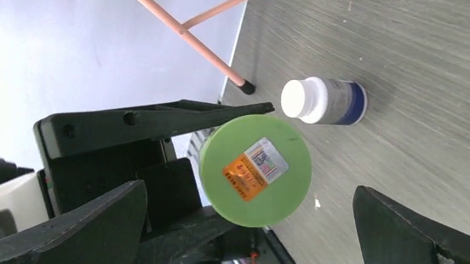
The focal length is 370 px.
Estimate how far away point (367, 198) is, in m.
0.132
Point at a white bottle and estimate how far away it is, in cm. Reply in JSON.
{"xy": [323, 101], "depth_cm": 37.6}
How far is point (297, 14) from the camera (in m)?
0.513
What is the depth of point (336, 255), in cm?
45.0
